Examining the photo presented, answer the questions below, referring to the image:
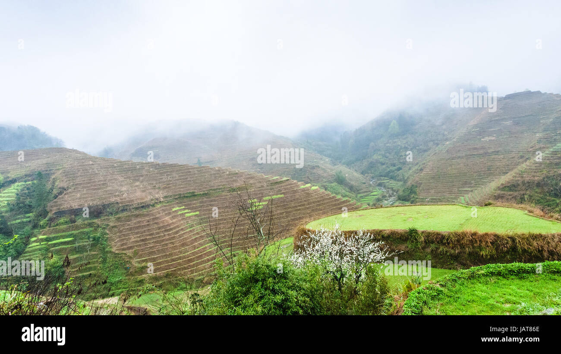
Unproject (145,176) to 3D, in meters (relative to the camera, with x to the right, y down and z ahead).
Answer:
(-25.78, -0.17, 45.69)

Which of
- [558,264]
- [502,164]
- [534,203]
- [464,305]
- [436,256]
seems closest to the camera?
[464,305]

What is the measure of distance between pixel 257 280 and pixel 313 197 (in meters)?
35.4

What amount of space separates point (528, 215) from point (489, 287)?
27.4 ft

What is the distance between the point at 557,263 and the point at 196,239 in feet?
102

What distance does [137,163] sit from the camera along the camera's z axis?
50.3 metres

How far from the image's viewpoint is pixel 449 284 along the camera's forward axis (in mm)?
7152

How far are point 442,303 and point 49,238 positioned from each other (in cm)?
3928

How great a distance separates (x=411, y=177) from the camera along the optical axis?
68750mm

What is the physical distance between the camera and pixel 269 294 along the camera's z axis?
6.32 metres

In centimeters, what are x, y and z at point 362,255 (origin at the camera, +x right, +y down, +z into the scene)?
(413, 392, 1201)

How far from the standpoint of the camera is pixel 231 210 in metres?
37.9

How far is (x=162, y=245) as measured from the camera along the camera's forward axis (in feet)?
96.5

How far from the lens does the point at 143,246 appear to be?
28797mm

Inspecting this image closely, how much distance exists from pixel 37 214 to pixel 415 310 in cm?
4407

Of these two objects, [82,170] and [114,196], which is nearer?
[114,196]

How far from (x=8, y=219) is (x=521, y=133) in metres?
103

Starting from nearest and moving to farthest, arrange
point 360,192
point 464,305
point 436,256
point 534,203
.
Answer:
point 464,305 < point 436,256 < point 534,203 < point 360,192

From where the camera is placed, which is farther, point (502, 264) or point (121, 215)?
point (121, 215)

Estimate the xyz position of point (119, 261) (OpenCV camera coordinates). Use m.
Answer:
(-18.01, 9.45, 26.70)

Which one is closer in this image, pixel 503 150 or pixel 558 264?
pixel 558 264

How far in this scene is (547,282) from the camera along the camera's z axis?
7.01 meters

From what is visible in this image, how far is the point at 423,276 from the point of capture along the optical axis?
37.6 ft
